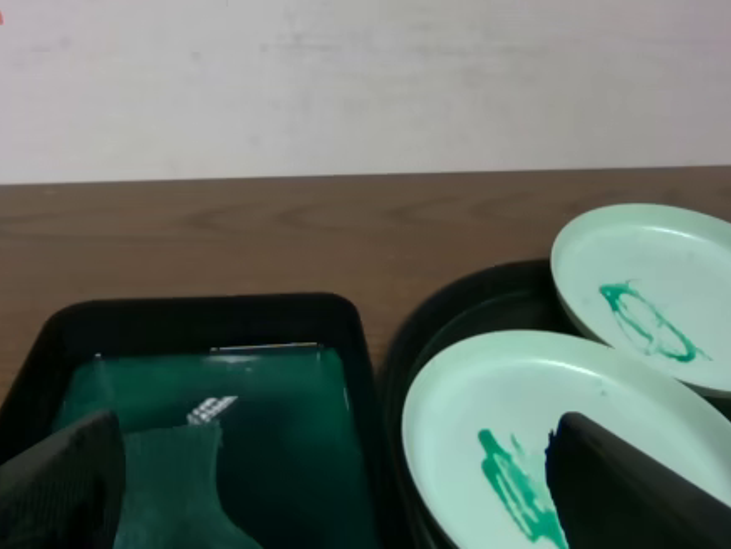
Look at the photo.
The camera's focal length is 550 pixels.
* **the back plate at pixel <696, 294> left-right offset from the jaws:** Right 27 cm.
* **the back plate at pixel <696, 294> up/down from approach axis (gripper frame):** Down 14 cm.
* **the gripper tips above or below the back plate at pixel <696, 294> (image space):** Below.
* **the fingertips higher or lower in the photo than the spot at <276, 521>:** Higher.
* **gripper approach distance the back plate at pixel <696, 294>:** 28 cm.
